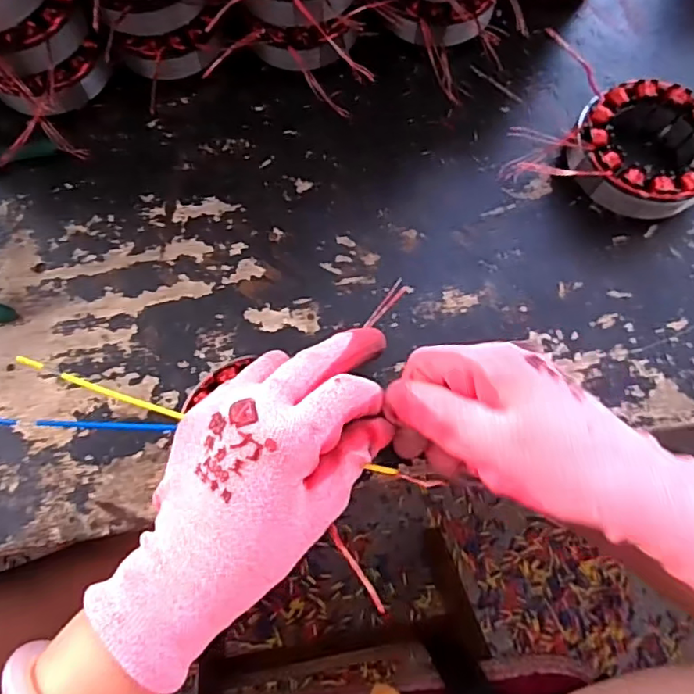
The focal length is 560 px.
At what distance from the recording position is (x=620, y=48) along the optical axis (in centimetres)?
40.3

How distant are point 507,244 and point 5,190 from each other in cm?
34.9

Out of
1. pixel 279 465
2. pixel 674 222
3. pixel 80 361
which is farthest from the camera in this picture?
pixel 674 222

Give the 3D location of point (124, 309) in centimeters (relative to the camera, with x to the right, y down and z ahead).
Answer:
(-14.4, -2.7, 34.9)

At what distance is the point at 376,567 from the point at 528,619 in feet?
0.705

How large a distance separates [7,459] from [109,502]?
0.067m

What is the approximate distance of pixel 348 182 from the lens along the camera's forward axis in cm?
37.7

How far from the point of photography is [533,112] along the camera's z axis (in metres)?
0.391

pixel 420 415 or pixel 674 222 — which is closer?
pixel 420 415

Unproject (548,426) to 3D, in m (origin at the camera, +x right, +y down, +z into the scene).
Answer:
(0.081, 0.029, 0.245)

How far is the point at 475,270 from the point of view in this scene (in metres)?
0.365

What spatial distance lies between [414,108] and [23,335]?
308mm

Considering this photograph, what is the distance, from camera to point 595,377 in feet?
1.152

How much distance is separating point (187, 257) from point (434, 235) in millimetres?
164

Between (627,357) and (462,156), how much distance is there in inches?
6.51

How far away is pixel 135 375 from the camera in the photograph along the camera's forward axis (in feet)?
1.114

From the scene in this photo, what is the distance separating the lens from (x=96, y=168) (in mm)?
371

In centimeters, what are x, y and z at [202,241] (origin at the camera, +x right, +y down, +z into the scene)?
(-9.9, -7.4, 36.3)

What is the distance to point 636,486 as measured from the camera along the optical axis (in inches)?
9.47

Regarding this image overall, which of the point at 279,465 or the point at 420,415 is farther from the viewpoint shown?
the point at 420,415

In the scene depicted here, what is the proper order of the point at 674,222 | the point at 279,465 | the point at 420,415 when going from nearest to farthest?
the point at 279,465, the point at 420,415, the point at 674,222

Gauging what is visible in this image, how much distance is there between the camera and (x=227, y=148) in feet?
1.244
